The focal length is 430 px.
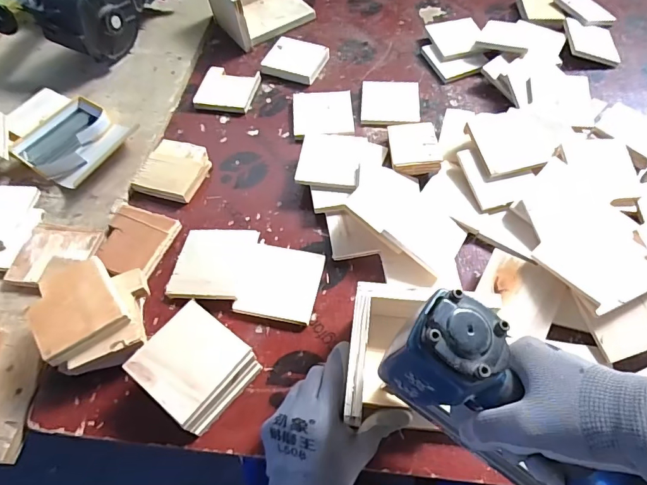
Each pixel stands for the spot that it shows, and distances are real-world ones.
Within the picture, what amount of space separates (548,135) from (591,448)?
460 millimetres

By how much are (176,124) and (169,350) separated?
0.376m

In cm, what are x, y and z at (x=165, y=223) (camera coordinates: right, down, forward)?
(-20.0, -2.4, 57.4)

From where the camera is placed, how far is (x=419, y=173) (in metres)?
0.583

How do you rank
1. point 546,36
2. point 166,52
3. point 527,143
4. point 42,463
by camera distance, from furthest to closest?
point 42,463
point 166,52
point 546,36
point 527,143

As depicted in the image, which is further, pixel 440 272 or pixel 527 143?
pixel 527 143

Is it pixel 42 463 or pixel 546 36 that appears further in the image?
pixel 42 463

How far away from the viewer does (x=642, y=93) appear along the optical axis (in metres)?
0.663

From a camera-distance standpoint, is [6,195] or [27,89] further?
[27,89]

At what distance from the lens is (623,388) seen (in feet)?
0.794

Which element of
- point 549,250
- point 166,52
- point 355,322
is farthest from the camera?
point 166,52

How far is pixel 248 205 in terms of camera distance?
1.973 ft

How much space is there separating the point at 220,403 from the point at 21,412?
0.712 ft

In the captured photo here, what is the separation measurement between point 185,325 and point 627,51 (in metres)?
0.833

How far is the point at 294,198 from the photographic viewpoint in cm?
60.2

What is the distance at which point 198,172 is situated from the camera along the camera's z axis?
0.610 metres

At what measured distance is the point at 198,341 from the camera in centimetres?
45.7

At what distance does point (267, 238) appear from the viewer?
0.569m

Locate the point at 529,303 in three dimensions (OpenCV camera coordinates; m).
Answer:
(0.237, 0.070, 0.481)

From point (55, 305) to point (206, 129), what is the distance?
32.8 centimetres

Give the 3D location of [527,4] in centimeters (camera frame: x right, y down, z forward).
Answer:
(37.3, -43.5, 76.2)

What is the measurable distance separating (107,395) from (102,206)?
0.833ft

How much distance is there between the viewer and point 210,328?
462 millimetres
